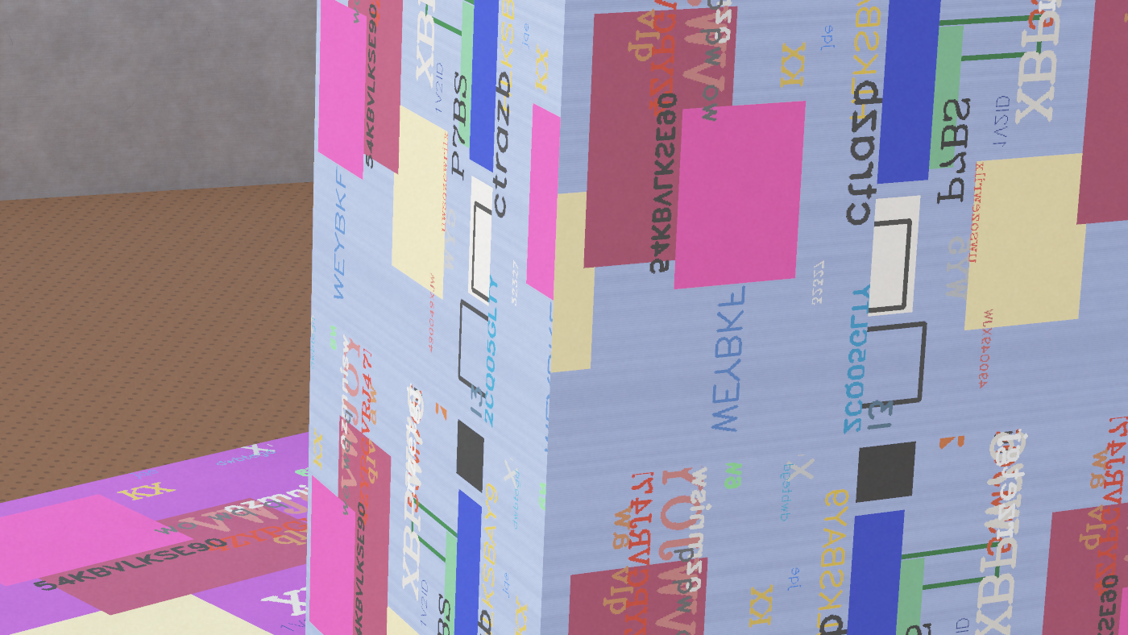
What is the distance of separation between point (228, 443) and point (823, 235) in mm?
2427

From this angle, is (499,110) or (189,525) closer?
(499,110)

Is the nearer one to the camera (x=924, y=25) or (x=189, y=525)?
(x=924, y=25)

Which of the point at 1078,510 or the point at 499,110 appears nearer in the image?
the point at 499,110

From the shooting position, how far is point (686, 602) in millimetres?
314

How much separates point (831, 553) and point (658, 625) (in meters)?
0.019

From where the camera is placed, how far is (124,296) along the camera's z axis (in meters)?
3.107

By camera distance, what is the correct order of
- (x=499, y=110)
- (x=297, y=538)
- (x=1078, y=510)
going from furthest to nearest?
(x=297, y=538) → (x=1078, y=510) → (x=499, y=110)

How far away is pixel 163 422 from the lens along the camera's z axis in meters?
2.761

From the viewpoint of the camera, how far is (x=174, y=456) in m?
2.681

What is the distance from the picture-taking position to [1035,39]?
1.029 ft

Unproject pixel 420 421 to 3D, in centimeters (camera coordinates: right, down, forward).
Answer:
(-1.4, 1.0, 33.0)

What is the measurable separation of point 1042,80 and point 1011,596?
0.052 meters

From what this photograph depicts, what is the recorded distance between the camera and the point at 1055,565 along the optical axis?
33.2cm

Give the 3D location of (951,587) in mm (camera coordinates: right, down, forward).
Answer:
(37, 26, 327)

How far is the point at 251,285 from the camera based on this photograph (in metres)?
3.159

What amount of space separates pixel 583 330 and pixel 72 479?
235.3 centimetres

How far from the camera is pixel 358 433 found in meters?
0.346

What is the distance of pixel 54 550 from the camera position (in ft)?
1.858

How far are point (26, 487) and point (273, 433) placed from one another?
0.234 m

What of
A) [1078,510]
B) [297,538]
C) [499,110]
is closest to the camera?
[499,110]

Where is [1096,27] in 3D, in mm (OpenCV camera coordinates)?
(50, -27, 316)

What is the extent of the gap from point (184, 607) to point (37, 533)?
43 mm
